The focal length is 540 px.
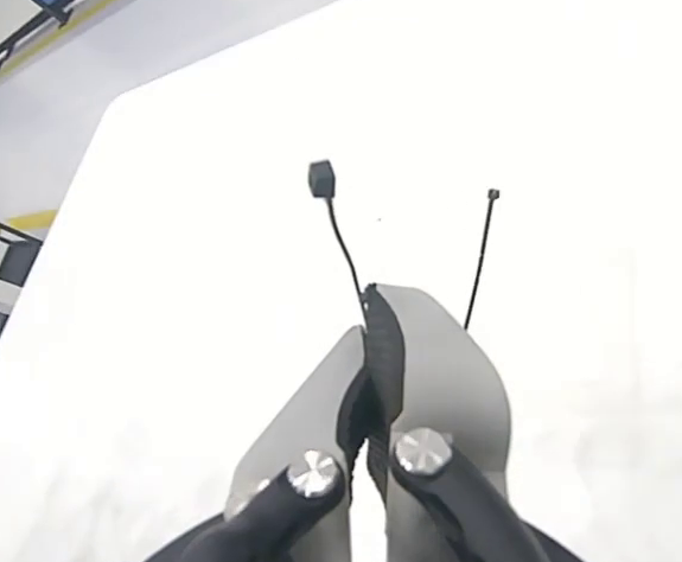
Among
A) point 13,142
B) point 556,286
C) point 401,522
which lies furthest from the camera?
point 13,142

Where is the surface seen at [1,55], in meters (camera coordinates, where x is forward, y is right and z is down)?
(3.839, -2.128, -1.417)

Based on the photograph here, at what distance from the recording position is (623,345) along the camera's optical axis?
0.715 ft

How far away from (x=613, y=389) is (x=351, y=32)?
0.361m

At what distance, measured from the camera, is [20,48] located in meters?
3.653

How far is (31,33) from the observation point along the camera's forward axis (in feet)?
11.825

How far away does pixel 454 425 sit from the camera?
93 millimetres

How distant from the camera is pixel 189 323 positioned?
1.465 feet

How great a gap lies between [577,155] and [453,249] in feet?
0.273

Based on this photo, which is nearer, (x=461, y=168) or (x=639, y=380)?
(x=639, y=380)

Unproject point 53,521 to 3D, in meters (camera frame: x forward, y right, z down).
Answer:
(0.466, -0.240, 0.208)

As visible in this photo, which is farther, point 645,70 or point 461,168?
point 461,168

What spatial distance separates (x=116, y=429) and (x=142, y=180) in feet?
0.865

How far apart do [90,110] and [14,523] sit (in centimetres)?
245.6

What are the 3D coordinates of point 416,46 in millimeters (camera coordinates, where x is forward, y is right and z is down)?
(395, 59, -168)

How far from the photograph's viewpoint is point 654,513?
0.602 ft

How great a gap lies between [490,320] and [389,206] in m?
0.116

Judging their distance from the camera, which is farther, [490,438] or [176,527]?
[176,527]

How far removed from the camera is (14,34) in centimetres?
364.8

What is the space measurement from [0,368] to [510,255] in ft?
2.017

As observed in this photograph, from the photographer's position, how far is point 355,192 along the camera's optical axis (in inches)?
14.85

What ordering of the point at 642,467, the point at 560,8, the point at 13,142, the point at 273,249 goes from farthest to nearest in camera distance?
the point at 13,142 → the point at 273,249 → the point at 560,8 → the point at 642,467

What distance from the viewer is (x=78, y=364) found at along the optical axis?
53.9cm
